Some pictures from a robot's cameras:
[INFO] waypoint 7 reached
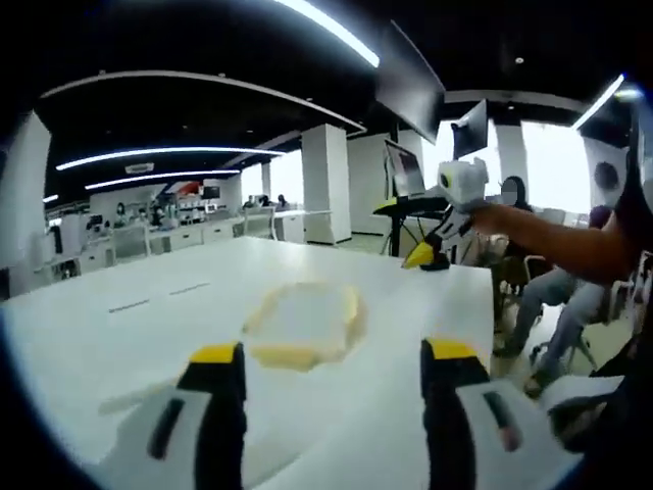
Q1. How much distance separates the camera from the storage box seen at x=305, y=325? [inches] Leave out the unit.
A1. 12.0

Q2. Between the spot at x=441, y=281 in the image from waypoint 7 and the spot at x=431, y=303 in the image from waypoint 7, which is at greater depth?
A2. spot at x=441, y=281 in the image from waypoint 7

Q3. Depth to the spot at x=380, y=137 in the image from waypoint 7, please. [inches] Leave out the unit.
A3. 177.7

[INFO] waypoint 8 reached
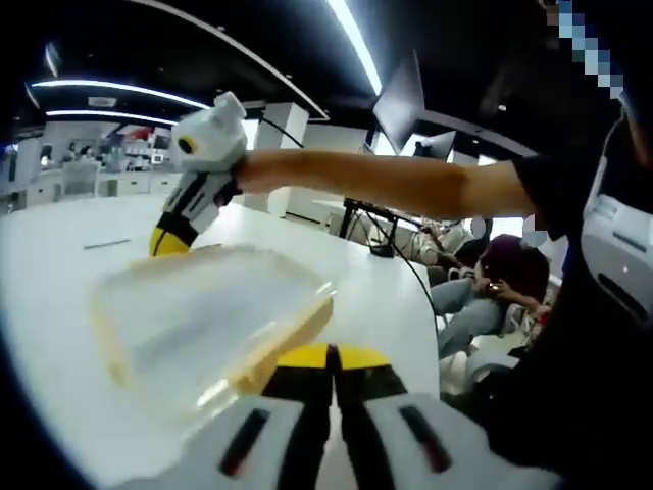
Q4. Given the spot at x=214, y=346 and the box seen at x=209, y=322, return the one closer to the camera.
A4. spot at x=214, y=346

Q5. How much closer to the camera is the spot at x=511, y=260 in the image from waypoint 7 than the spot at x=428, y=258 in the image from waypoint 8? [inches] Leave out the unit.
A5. 31.9

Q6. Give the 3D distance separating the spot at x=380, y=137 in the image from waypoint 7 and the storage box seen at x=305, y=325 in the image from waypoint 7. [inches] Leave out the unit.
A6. 201.0

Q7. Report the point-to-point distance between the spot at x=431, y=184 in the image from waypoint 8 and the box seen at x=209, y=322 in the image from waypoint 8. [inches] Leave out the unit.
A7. 12.3

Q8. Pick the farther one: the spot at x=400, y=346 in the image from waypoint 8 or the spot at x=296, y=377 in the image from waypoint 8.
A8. spot at x=400, y=346 in the image from waypoint 8

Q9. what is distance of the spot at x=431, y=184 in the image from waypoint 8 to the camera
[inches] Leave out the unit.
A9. 9.5

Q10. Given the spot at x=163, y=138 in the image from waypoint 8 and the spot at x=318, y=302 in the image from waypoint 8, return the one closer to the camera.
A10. spot at x=318, y=302 in the image from waypoint 8

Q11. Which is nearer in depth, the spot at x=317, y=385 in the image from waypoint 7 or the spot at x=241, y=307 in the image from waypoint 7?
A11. spot at x=317, y=385 in the image from waypoint 7

